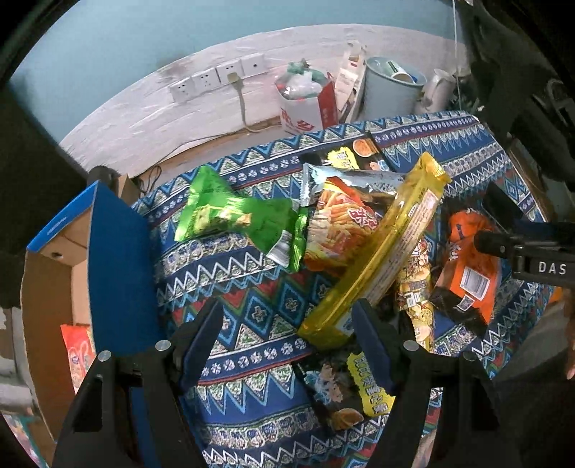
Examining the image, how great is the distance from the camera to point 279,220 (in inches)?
7.09

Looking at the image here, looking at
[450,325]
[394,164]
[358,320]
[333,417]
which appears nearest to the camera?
[358,320]

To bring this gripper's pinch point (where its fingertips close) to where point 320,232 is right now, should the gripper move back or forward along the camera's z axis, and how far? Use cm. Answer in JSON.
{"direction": "forward", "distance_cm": 4.7}

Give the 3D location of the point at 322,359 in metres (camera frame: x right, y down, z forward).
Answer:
(0.029, 0.094, 0.159)

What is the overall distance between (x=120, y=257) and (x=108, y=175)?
684mm

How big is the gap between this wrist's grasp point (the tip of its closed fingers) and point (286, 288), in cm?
6.2

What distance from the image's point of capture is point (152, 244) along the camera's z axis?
0.732 ft

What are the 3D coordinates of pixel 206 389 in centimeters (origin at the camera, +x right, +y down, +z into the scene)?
(-7.3, 13.3, 15.9)

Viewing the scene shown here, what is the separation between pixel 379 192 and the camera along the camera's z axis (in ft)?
0.61

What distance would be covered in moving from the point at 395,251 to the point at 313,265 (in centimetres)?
6.6

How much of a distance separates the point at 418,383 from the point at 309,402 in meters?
0.14

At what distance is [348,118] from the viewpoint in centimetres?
64.7

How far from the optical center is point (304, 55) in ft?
1.69

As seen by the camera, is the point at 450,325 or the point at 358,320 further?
the point at 450,325

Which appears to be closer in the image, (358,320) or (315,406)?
(358,320)

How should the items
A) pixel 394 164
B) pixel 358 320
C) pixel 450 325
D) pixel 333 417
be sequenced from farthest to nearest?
pixel 394 164 → pixel 450 325 → pixel 333 417 → pixel 358 320

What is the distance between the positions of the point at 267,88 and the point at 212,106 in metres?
0.19

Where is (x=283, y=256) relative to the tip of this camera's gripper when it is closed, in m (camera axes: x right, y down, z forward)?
(-0.002, -0.022, 0.062)

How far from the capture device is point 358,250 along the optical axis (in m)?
0.17

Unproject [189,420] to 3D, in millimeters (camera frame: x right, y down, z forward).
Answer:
(-98, 180, 153)

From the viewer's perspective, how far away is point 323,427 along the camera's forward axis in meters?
0.14

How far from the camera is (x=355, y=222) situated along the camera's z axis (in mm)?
173

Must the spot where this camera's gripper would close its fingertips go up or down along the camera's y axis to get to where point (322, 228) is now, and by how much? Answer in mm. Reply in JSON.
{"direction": "up", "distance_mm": 45}

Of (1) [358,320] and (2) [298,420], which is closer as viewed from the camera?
(1) [358,320]

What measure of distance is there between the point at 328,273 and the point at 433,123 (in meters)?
0.29

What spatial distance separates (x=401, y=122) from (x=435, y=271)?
20.6cm

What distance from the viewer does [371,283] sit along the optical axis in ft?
0.50
